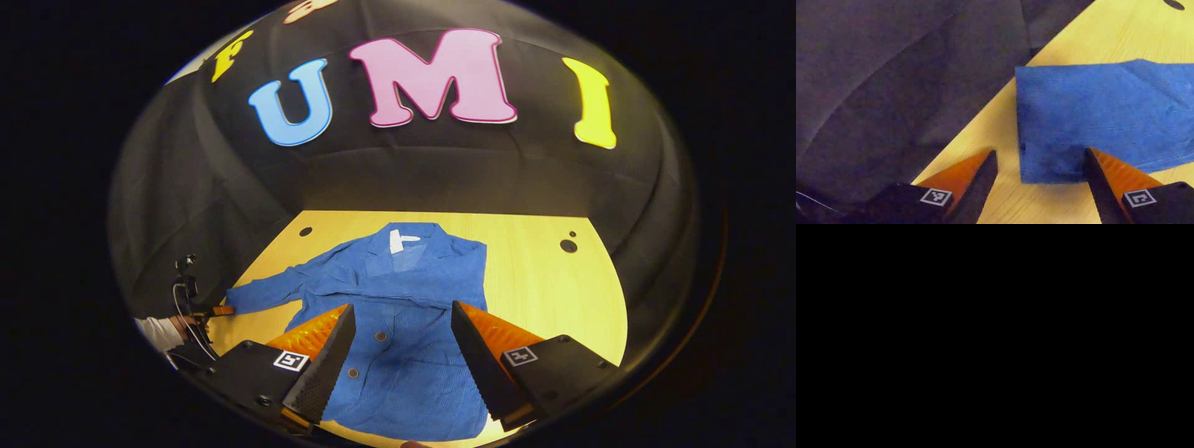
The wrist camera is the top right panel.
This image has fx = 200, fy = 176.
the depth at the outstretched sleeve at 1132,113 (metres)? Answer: Looks like 0.159 metres.
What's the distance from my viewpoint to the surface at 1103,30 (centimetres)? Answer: Its depth is about 22.6 centimetres.
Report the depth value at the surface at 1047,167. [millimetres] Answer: 156 millimetres from the camera.
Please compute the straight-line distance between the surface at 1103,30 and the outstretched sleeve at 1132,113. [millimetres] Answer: 156 millimetres
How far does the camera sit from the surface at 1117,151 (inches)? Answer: Roughly 5.8 inches.
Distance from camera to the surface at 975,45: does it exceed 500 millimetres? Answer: yes
